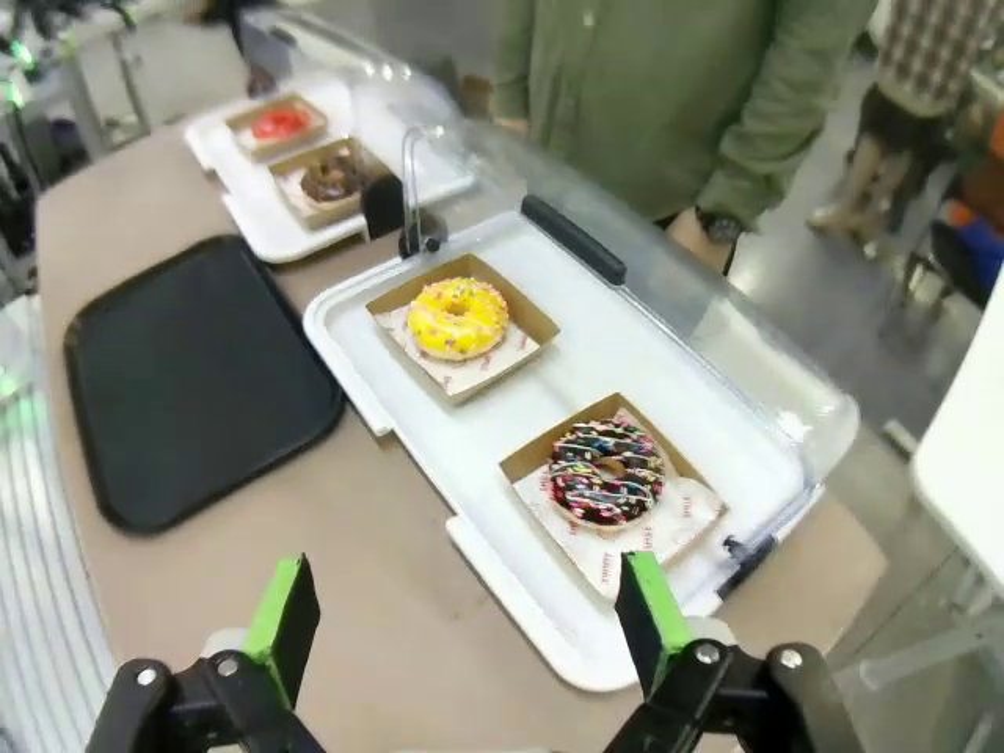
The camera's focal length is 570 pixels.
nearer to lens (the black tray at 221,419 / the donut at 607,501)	the donut
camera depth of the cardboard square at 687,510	40 cm
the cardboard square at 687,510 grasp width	12 cm
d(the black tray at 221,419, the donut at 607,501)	38 cm
